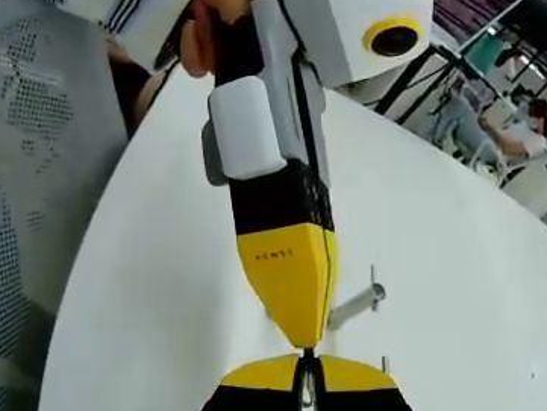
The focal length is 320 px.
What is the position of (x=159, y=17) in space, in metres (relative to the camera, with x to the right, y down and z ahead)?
(-0.056, -0.089, 0.127)

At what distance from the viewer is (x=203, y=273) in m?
0.234

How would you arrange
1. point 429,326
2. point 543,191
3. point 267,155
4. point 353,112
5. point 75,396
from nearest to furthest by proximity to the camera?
point 267,155 < point 75,396 < point 429,326 < point 353,112 < point 543,191

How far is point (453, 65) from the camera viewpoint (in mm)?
1533

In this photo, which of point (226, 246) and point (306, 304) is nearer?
point (306, 304)

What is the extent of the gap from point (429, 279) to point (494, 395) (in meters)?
0.178

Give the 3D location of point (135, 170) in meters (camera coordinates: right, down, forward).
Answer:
(-0.121, -0.031, 0.262)

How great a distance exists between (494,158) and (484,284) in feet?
5.837

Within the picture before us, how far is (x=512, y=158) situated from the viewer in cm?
167.3

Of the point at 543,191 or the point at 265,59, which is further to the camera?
the point at 543,191

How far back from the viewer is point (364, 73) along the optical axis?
149 mm

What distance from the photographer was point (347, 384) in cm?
8.3

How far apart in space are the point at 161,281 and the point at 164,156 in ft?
0.404

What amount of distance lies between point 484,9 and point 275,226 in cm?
70.7

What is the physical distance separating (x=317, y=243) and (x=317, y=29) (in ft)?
0.282

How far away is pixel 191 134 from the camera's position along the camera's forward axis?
0.318 m

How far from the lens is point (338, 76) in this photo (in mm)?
152

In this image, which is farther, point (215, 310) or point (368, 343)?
point (368, 343)

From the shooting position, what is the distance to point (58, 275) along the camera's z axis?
8.03 inches

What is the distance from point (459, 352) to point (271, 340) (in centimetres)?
22.9

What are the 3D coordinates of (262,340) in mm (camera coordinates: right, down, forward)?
(-9, 98, 220)

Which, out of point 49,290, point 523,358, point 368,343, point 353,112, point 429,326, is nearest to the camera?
point 49,290

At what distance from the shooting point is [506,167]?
170.4 cm
